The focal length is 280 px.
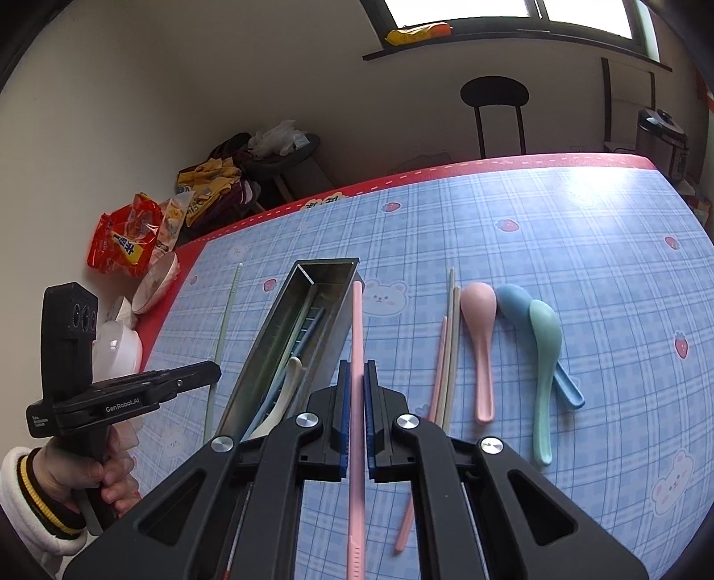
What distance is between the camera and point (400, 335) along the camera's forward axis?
0.279 metres

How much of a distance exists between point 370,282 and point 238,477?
288mm

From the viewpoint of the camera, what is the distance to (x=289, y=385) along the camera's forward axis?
0.283m

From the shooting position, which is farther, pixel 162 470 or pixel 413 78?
pixel 413 78

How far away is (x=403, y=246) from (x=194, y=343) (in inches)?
14.83

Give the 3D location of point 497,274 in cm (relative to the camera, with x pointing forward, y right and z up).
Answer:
(27.1, 15.4, 2.5)

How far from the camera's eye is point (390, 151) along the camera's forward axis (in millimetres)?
1068

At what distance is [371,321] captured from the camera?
30.2 centimetres

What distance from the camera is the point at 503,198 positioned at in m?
0.331

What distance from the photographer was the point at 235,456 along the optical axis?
0.211 ft

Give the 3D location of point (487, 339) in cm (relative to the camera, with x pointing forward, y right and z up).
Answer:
(22.7, 11.9, -3.8)

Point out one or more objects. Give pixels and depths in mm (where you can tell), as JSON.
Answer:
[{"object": "pink chopstick", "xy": [357, 339]}, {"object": "green spoon", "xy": [544, 352], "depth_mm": 185}, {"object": "blue spoon", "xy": [511, 299], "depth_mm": 231}, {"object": "black stool", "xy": [495, 98], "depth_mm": 656}, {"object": "pink spoon", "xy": [479, 330], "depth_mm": 233}, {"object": "tray", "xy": [267, 339], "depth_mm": 307}]

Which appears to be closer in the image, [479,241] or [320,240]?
[479,241]

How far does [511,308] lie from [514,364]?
5.2 cm

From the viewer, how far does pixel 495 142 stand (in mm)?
917

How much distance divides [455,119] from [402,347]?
3.456 ft

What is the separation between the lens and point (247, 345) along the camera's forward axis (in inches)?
14.10

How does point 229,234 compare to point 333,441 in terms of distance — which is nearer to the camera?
point 333,441
